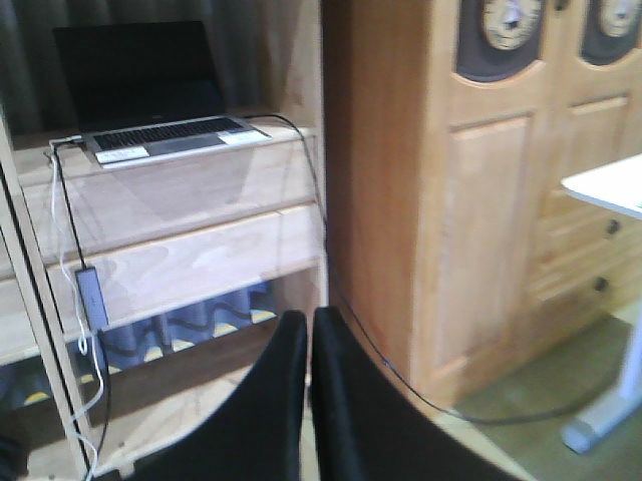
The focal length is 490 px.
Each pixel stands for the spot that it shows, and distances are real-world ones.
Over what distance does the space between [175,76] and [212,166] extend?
0.252 m

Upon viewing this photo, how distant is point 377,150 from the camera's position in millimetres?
1009

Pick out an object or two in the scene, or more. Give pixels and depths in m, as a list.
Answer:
- grey laptop (151,109): 0.990 m
- shelf (191,252): 0.923 m

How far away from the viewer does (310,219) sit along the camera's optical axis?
1.021 meters

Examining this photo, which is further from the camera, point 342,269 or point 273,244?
point 342,269

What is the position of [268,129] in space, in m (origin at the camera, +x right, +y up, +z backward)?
(-0.077, 0.176, -0.955)

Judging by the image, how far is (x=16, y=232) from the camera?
75.7cm

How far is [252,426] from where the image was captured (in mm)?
72

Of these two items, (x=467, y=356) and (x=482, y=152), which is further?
(x=467, y=356)

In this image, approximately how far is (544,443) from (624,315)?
28.34 inches

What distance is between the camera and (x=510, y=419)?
132.4cm

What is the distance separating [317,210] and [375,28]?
1.282ft

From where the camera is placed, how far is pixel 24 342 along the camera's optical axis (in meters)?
0.914

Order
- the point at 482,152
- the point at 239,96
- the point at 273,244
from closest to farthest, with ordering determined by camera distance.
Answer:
the point at 273,244 → the point at 482,152 → the point at 239,96

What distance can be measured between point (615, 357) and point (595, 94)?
31.78 inches

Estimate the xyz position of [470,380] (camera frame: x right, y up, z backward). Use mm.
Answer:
(403, -394, -1244)

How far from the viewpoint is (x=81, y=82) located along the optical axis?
94.7 cm

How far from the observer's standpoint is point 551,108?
3.826 ft
